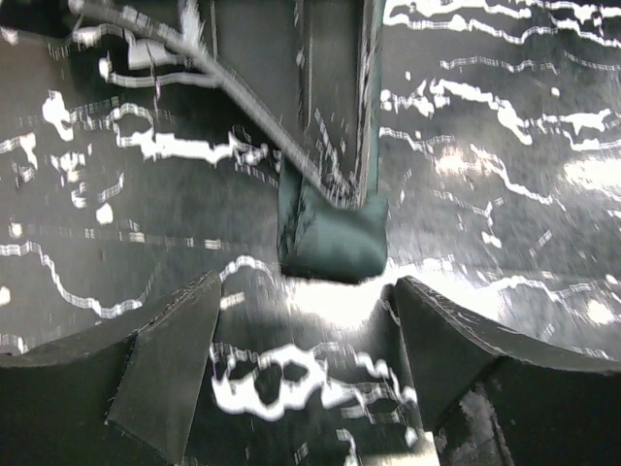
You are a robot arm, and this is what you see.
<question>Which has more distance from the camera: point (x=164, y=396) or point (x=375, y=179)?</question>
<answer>Point (x=375, y=179).</answer>
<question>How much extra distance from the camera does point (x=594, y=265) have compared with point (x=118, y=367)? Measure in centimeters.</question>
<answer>Around 9.2 centimetres.</answer>
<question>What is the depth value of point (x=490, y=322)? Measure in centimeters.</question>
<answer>Around 9.7 centimetres.</answer>
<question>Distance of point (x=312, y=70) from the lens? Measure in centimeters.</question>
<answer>Around 12.5 centimetres.</answer>
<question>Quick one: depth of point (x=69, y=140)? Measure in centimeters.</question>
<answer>Around 16.5 centimetres.</answer>
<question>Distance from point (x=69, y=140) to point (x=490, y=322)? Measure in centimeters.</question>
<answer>Around 18.0 centimetres.</answer>
